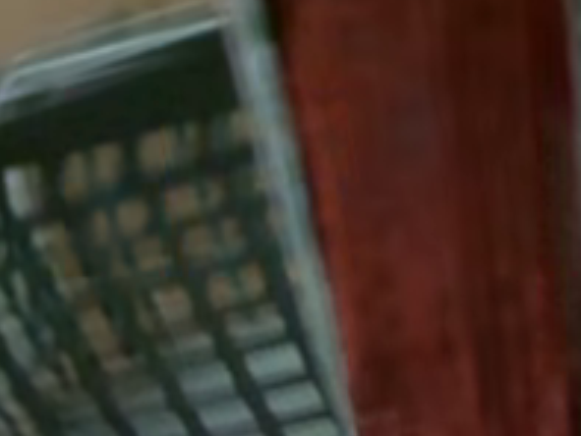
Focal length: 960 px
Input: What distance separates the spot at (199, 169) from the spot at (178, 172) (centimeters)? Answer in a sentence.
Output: The segment joining the spot at (199, 169) and the spot at (178, 172) has a length of 0.9 centimeters.
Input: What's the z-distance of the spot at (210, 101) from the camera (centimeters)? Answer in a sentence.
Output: Looking through the camera, the spot at (210, 101) is about 42.0 centimeters away.
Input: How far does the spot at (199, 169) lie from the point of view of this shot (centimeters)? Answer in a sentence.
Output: In this image, the depth of the spot at (199, 169) is roughly 43.8 centimeters.
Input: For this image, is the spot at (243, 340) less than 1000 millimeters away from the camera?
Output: Yep
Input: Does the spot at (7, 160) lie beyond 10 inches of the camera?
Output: Yep
